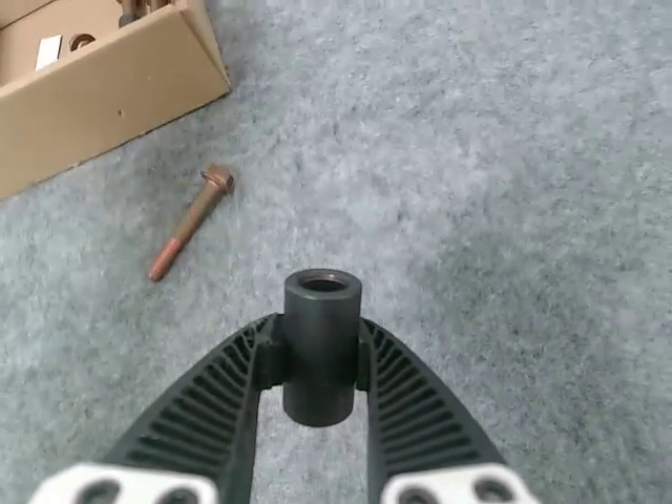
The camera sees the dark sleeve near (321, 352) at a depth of 0.120m.
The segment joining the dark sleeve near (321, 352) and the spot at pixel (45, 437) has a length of 0.213m.
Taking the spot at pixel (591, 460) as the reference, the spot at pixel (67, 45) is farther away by 0.175m.
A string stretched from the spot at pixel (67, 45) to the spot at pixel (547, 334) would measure 0.397m.
